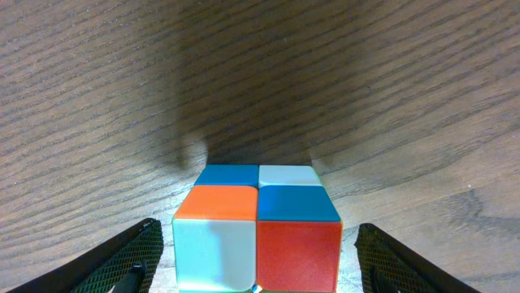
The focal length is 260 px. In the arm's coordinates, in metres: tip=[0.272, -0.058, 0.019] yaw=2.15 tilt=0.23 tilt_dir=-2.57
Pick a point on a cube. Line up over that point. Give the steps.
Cube: at (256, 232)
Going straight down, the gripper lands at: (257, 242)
Gap right in the picture ≈ 0.000 m
Gap up in the picture ≈ 0.014 m
Picture right, in the arm's axes = (cos(yaw), sin(yaw)) = (cos(2.15), sin(2.15)) = (-0.547, 0.837)
Picture up, in the arm's axes = (-sin(yaw), cos(yaw)) = (-0.837, -0.547)
Move = gap right · picture right + gap up · picture up = 0.000 · (-0.547, 0.837) + 0.014 · (-0.837, -0.547) = (-0.012, -0.008) m
Target = tip + move = (0.272, -0.058) + (-0.012, -0.008) = (0.260, -0.066) m
Distance to move = √((-0.012)² + (-0.008)²) = 0.014 m
Lined up before the move (within 0.02 m)? 0.014 < 0.02, so yes
